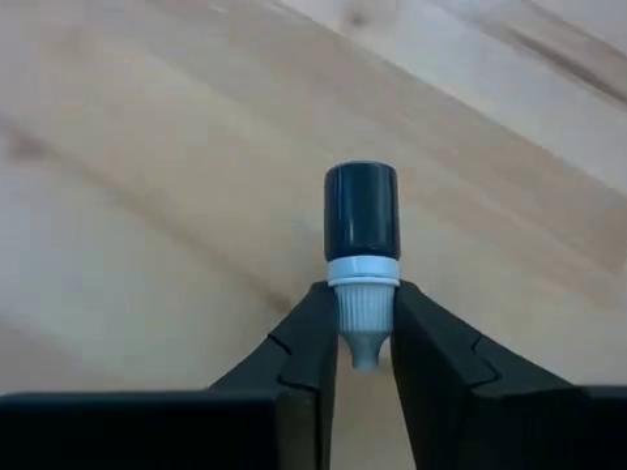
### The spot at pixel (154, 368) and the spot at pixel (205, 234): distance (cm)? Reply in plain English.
approx 4.1cm

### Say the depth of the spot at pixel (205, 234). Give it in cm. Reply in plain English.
The depth is 13.2cm.

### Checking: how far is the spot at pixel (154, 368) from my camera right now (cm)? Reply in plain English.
Maybe 12.2cm.

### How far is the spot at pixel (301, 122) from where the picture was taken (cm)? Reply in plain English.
Its depth is about 14.3cm.

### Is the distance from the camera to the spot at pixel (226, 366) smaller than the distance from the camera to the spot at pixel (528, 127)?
Yep.

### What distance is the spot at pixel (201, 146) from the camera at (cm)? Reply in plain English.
Roughly 13.8cm.

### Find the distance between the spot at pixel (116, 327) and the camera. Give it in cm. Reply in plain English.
I'd estimate 12.3cm.

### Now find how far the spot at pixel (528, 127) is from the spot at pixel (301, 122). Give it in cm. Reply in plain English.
8.2cm or so.

